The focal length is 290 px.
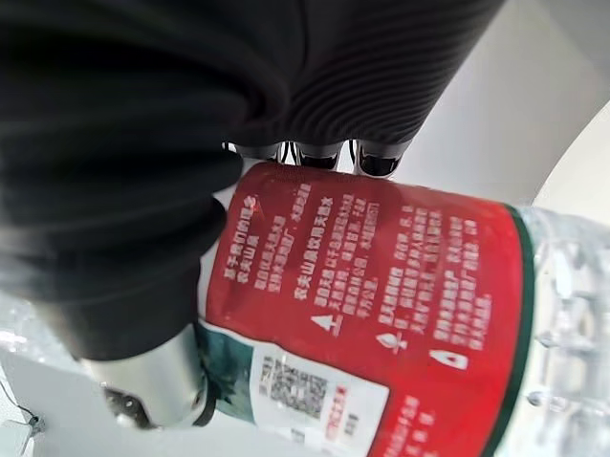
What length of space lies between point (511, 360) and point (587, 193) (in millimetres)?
445

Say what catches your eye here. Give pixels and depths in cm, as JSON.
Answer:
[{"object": "label", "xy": [381, 305], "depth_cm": 6.8}]

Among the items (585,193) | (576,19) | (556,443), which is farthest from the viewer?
(576,19)

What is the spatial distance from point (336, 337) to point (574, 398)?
0.053 m

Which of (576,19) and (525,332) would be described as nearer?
(525,332)

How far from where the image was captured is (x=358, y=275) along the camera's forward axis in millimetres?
70

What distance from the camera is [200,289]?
0.069 meters

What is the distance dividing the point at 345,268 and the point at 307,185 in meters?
0.026

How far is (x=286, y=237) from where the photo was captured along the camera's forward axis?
0.074 meters

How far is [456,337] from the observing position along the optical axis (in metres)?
0.066

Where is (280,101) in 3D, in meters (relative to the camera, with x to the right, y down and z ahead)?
(-0.005, -0.026, 0.060)

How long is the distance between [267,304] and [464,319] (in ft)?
0.150

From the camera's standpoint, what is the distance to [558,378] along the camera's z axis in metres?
0.063

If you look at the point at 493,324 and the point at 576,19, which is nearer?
the point at 493,324

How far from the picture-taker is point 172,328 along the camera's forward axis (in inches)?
2.49

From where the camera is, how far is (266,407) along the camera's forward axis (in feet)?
0.233

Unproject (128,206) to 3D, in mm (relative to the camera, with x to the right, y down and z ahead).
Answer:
(-29, -4, 47)

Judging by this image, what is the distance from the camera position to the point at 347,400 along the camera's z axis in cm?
6.7
